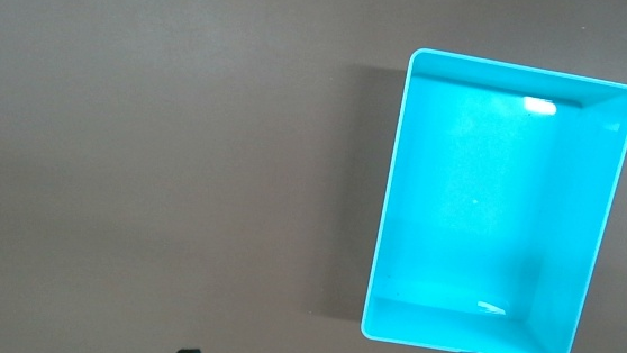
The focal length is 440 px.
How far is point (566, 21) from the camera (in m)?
0.53
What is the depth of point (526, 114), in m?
0.55
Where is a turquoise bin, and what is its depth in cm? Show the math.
Position in the image: (508, 157)
Endpoints: (386, 191), (602, 230)
Size in pixels = √((602 − 386)² + (230 − 191)²) = 219 px
Real size ≈ 25.3 cm
Depth = focal length × real size / size in pixels = 440 × 25.3 / 219 = 50.8 cm
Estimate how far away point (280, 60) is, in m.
0.54
